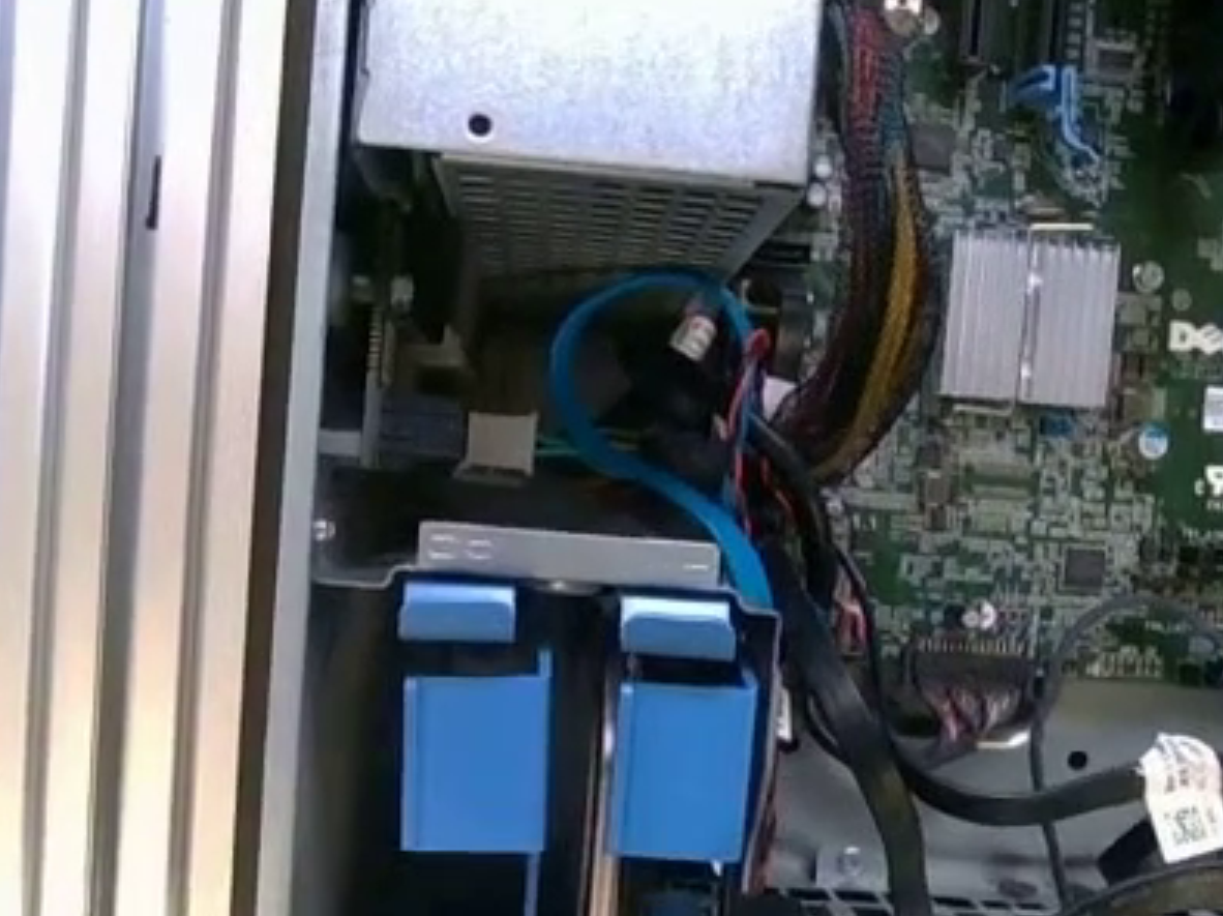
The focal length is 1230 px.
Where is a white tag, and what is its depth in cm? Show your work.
Location: (1181, 768)
Edges: (1146, 802), (1222, 788)
Size in the image = sqrt((1222 - 1146)**2 + (802 - 788)**2) = 77 px
Real size ~ 1.3 cm
Distance = focal length * real size / size in the image = 1230 * 1.3 / 77 = 20.8 cm
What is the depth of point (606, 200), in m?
0.18
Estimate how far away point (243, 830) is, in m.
0.17
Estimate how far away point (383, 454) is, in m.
0.19
